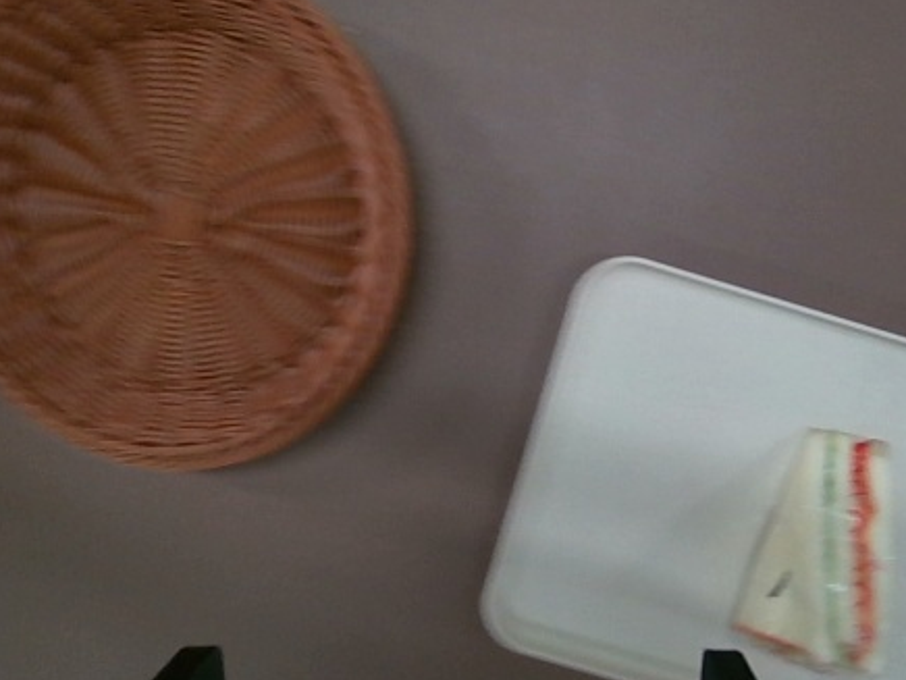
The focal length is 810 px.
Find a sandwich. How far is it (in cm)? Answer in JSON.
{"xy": [828, 550], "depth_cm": 50.9}
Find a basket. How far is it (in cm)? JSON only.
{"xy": [161, 196], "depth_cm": 48.8}
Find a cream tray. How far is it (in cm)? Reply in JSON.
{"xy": [649, 454], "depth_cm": 50.8}
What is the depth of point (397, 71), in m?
0.477
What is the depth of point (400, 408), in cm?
51.4
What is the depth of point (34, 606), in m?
0.558
